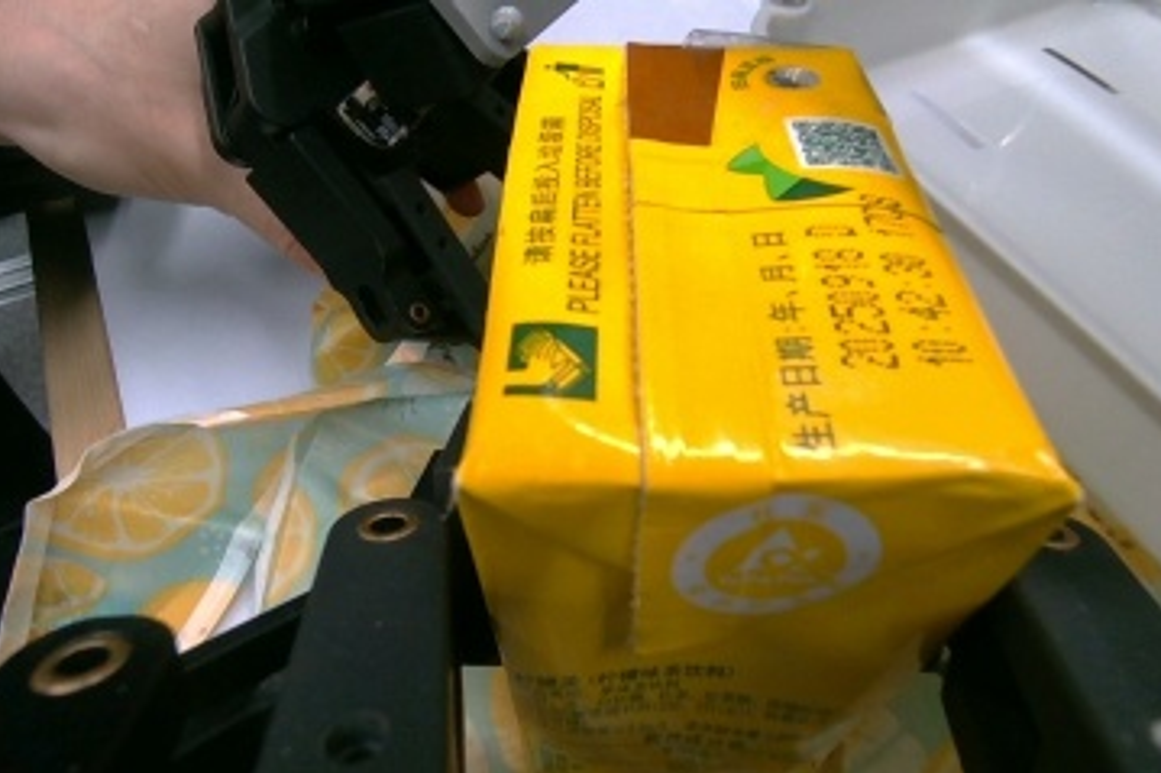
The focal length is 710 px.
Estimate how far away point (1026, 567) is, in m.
0.07
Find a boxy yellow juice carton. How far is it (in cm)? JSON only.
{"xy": [764, 483], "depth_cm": 5.4}
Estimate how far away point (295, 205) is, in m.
0.16
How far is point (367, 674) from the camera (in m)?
0.06
